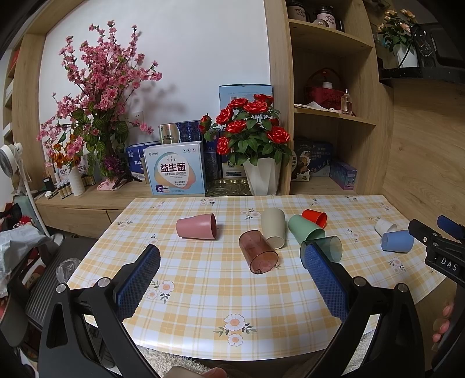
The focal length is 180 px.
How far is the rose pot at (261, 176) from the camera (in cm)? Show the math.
True size ~ 13.6 cm
Endpoints: (246, 177), (279, 175)
Size in the image = sqrt((279 - 246)**2 + (177 - 175)**2) = 33 px
Distance = focal length * true size / size in the image = 180 * 13.6 / 33 = 74.2 cm
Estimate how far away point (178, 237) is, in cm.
51.0
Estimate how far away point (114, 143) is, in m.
0.986
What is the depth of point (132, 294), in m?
0.070
